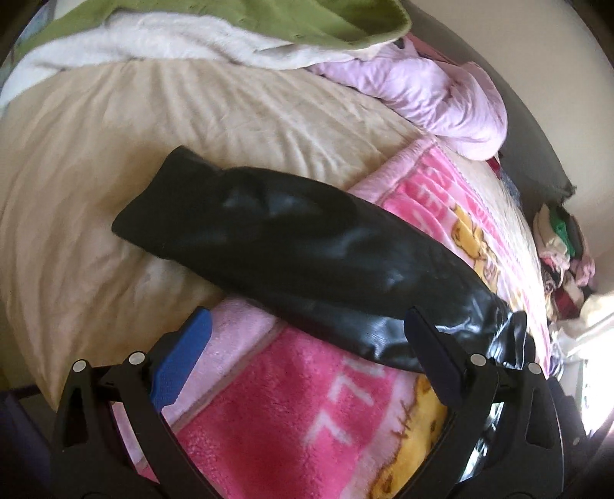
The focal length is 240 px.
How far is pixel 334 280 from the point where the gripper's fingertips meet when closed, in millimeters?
48

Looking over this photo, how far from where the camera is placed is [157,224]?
13.7 cm

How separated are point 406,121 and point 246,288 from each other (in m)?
0.652

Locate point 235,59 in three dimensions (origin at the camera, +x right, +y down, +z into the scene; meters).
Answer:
(-0.135, -0.350, 0.332)

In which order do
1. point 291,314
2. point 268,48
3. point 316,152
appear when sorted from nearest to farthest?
1. point 291,314
2. point 316,152
3. point 268,48

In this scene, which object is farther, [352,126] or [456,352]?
[352,126]

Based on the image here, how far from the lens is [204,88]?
0.874 ft

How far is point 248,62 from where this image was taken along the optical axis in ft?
1.137

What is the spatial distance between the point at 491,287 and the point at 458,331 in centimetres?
25.8

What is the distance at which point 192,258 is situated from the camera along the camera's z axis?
143 mm

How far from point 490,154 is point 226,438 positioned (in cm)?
120.2

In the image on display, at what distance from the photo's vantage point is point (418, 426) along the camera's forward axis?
0.160m

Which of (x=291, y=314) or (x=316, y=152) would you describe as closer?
(x=291, y=314)

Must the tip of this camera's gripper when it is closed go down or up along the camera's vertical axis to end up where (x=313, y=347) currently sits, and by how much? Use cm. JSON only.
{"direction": "down", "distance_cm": 4.0}

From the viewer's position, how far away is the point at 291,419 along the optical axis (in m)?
0.125

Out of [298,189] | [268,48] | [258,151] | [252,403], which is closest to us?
[252,403]

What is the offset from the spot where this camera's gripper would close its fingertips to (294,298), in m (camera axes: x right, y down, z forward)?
(-0.008, 0.002, 0.027)

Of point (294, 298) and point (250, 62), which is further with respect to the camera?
point (250, 62)

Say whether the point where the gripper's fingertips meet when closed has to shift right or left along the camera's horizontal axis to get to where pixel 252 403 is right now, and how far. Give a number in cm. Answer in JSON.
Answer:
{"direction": "left", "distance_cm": 3.4}

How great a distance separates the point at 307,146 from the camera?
28.9 cm

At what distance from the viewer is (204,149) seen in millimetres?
219

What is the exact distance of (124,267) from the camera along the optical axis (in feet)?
0.436

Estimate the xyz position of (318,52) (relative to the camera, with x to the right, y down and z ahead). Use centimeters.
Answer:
(2.6, -40.7, 37.7)

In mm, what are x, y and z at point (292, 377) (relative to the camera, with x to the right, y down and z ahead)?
(-9, 90, 142)

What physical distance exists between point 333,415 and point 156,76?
1.541 feet

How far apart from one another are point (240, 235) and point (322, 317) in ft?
0.266

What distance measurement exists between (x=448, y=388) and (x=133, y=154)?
287 millimetres
